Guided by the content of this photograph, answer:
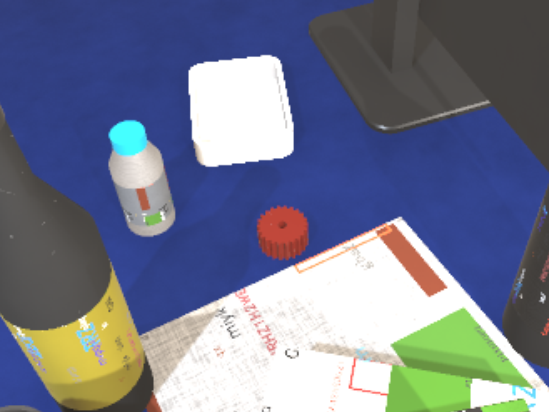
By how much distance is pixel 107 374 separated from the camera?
0.49m

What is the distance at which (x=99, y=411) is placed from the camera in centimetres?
52.2

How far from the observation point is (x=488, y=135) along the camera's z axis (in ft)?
2.44

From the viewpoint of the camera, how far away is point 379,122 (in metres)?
0.75

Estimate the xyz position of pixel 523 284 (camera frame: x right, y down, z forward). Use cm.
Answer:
(18.5, 5.8, 53.4)

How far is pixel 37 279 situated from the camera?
407 mm

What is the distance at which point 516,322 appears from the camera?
56.0 centimetres

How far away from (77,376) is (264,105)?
0.40 meters

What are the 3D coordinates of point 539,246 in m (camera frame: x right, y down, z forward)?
(0.183, 0.028, 0.495)

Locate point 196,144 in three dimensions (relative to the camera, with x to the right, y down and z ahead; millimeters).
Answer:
(-79, -62, 721)

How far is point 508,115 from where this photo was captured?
64.2cm

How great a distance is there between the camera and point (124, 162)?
24.25 inches

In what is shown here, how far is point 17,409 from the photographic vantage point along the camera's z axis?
448 mm
